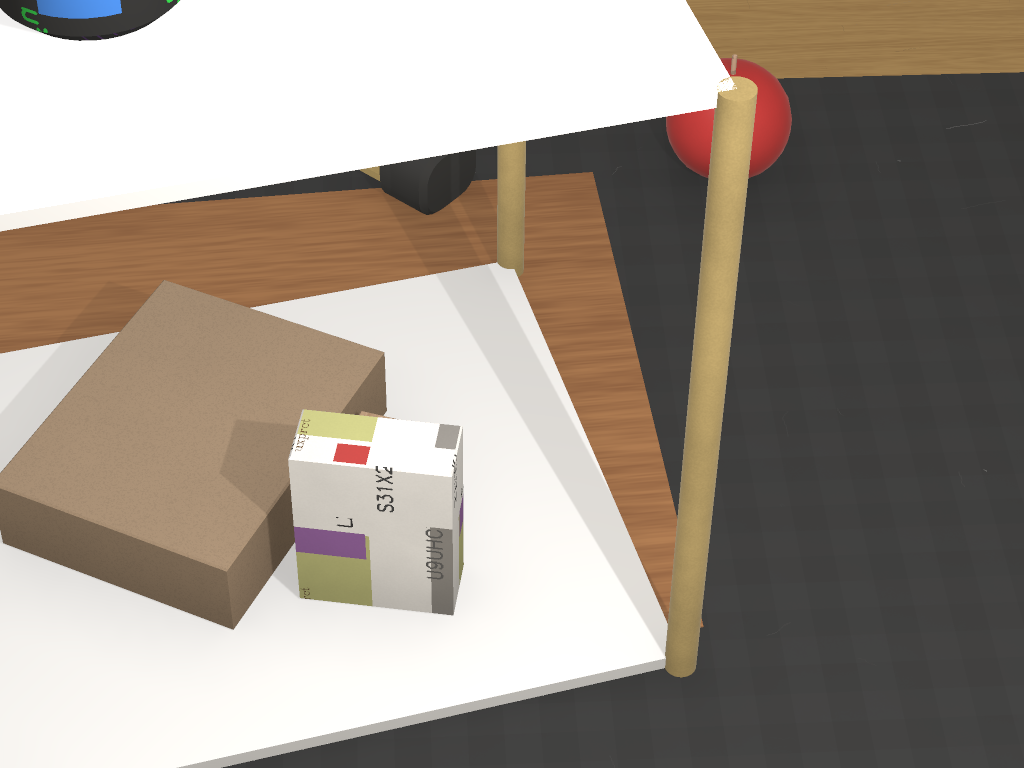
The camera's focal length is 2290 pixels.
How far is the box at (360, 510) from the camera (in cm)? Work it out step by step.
Physical span ≈ 6.6 cm
Edge pixels: (292, 503), (462, 521)
Span in pixels = √((462 - 292)² + (521 - 503)²) = 171 px
Depth = focal length · physical span / span in pixels = 2290 · 6.6 / 171 = 88.4 cm
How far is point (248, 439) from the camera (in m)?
0.93
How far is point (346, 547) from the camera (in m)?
0.89
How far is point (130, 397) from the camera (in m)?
0.95
